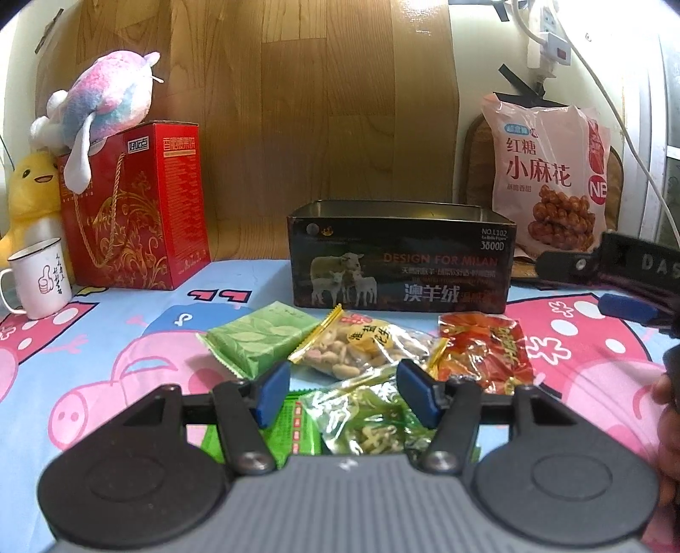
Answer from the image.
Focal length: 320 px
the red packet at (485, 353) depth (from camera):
198 millimetres
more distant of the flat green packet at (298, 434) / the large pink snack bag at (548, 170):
The large pink snack bag
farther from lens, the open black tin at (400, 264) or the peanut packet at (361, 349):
The open black tin
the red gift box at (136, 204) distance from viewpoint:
288 millimetres
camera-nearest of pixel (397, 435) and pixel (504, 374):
Pixel (397, 435)
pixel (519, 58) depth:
336 millimetres
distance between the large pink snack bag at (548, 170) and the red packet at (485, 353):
295 millimetres
